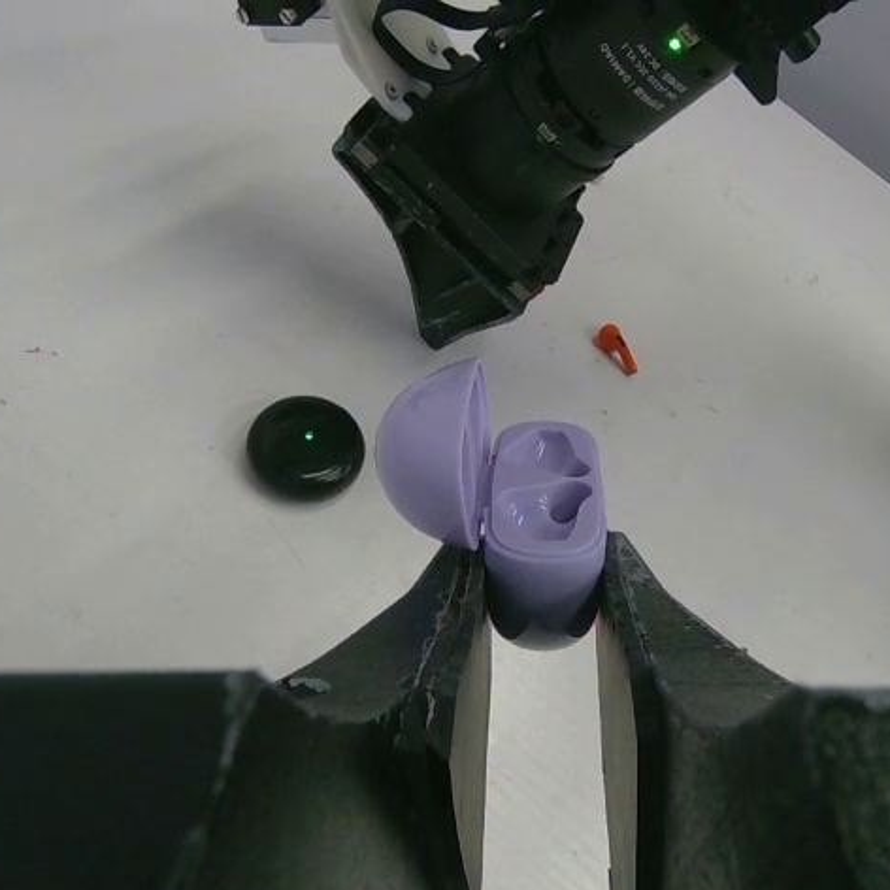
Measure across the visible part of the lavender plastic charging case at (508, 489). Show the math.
True size ≈ 4.6 cm
Edges: (419, 383), (593, 591)
Size in pixels = sqrt((593 - 419)^2 + (591 - 383)^2) = 271 px
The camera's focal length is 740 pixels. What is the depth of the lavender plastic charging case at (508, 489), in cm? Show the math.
Distance from the camera = focal length * true size / size in pixels = 740 * 4.6 / 271 = 12.6 cm
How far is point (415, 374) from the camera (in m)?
0.372
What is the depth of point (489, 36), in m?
0.265
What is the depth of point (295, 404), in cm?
31.8
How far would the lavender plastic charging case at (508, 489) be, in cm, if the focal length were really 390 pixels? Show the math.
Distance from the camera = focal length * true size / size in pixels = 390 * 4.6 / 271 = 6.6 cm
